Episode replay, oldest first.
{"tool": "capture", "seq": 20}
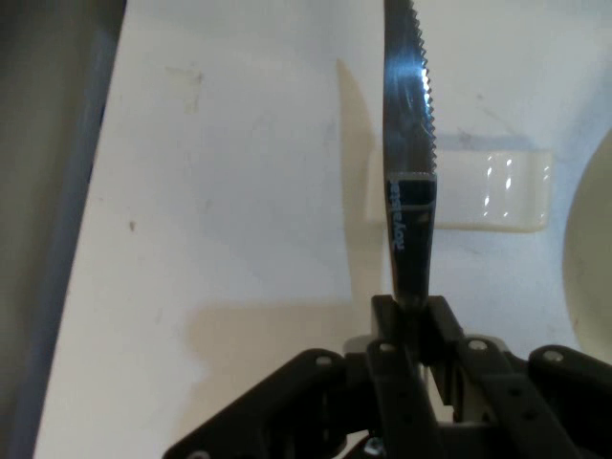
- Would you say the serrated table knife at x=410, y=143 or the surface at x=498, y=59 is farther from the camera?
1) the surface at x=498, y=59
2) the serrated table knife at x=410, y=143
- 1) the surface at x=498, y=59
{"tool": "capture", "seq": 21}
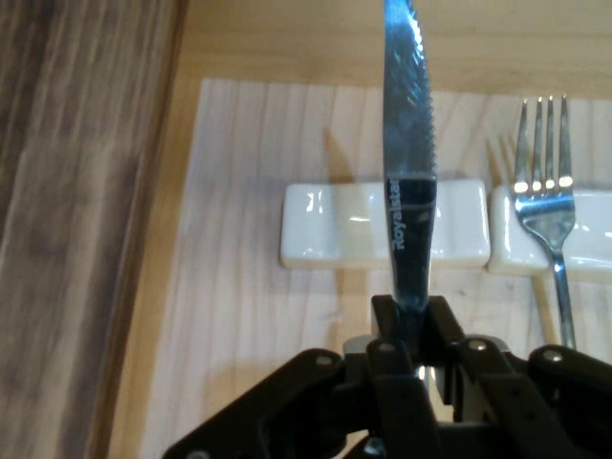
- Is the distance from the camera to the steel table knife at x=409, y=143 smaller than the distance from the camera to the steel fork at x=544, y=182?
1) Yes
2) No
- 1) Yes
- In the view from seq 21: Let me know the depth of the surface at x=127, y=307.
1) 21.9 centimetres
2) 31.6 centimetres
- 1) 21.9 centimetres
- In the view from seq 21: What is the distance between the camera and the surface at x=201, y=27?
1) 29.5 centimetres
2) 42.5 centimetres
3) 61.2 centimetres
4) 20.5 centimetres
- 1) 29.5 centimetres
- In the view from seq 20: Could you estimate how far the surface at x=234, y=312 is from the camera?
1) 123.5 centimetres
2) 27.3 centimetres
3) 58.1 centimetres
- 2) 27.3 centimetres
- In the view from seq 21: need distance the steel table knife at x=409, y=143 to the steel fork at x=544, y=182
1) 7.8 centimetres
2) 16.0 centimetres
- 2) 16.0 centimetres
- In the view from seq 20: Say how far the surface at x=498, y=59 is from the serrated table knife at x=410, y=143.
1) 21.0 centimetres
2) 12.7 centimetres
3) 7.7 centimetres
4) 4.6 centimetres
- 2) 12.7 centimetres
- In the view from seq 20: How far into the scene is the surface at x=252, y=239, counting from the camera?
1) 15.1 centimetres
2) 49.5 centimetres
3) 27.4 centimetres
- 3) 27.4 centimetres
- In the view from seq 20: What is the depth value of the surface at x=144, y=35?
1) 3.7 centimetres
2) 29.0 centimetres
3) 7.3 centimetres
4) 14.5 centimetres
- 2) 29.0 centimetres
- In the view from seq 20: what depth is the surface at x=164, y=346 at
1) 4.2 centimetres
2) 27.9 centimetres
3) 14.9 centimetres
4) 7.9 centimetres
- 2) 27.9 centimetres
